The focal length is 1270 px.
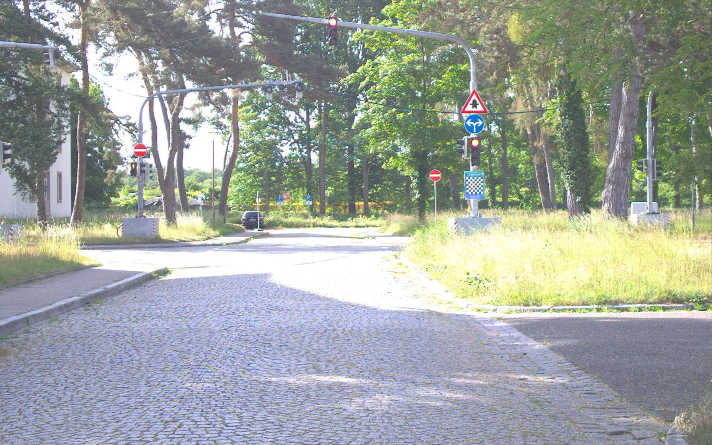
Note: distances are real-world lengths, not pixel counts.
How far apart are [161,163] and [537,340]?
42.0 m

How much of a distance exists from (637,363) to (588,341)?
2009 millimetres

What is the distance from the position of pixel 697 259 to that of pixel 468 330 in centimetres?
660

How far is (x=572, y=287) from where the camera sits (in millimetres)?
19452

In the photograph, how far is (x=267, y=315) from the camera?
57.5 feet

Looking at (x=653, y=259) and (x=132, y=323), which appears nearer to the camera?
(x=132, y=323)

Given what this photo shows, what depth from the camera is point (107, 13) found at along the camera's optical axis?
6300 centimetres

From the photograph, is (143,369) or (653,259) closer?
(143,369)

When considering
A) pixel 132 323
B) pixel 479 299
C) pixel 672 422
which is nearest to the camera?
pixel 672 422

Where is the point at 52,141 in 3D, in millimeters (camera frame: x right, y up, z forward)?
(-11777, 2993, 49732)

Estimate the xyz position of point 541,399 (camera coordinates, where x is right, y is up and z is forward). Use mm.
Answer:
(1568, -1505, 10614)

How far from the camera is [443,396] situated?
1028 centimetres

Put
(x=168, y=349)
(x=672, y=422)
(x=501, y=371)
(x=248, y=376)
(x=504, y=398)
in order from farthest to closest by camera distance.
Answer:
(x=168, y=349)
(x=501, y=371)
(x=248, y=376)
(x=504, y=398)
(x=672, y=422)

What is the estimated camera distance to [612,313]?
18.2 metres

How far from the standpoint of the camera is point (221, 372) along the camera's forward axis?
11450mm

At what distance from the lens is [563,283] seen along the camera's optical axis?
64.3ft

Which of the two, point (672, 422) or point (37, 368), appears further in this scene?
point (37, 368)

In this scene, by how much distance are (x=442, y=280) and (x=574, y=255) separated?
138 inches

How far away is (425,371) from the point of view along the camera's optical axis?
11824 mm

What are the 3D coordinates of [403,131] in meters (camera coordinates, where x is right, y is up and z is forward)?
(2.76, 4.78, 70.58)

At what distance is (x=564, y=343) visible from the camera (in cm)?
1418

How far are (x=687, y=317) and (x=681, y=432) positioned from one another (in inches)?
333

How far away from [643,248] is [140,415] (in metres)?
15.6
